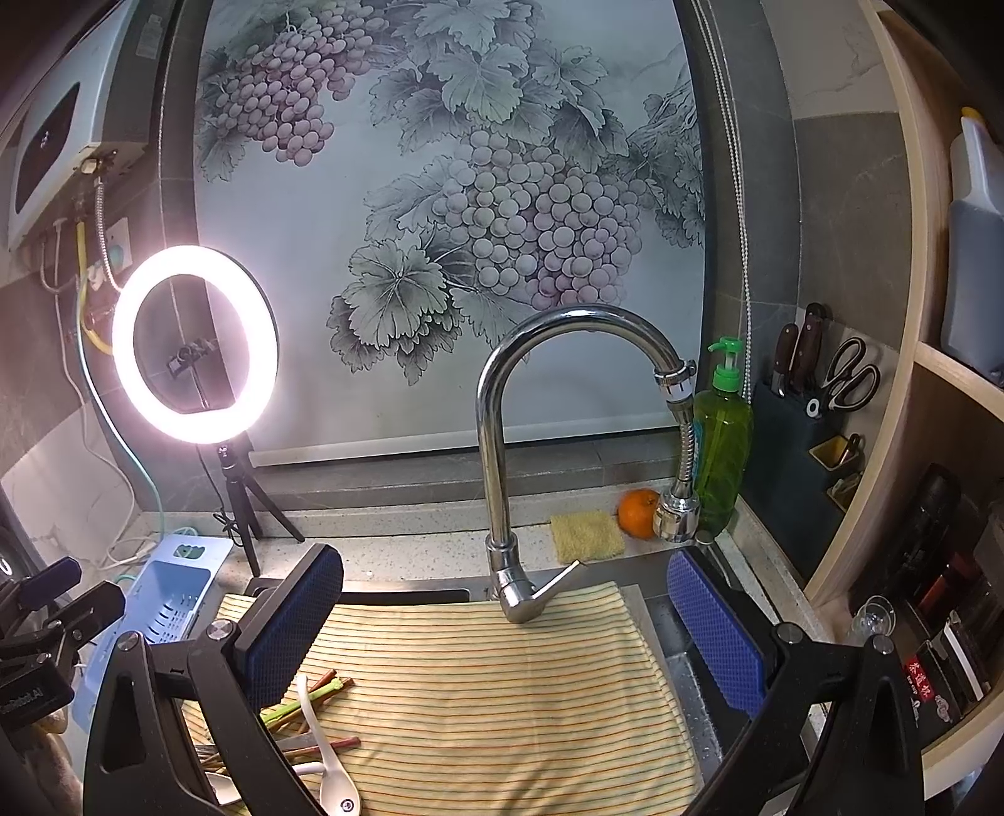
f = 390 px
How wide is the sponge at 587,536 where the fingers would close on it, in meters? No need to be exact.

approx. 0.09 meters

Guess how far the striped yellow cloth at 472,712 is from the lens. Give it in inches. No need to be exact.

approx. 11 inches

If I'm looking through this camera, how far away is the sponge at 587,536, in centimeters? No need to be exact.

approx. 50 centimeters

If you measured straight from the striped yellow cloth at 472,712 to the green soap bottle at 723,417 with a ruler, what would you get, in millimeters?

approx. 419 millimeters

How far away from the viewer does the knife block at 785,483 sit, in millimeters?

approx. 414 millimeters

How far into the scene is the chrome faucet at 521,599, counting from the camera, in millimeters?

approx. 369 millimeters

